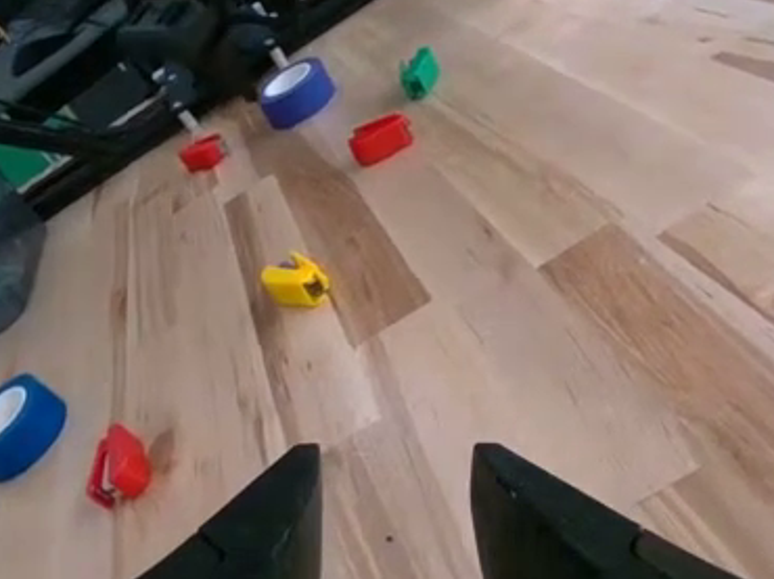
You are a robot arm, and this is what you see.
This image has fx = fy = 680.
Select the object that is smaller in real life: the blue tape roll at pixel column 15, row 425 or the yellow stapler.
the yellow stapler
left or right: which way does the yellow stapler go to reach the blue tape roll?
left
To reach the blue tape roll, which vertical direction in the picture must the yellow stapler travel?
down
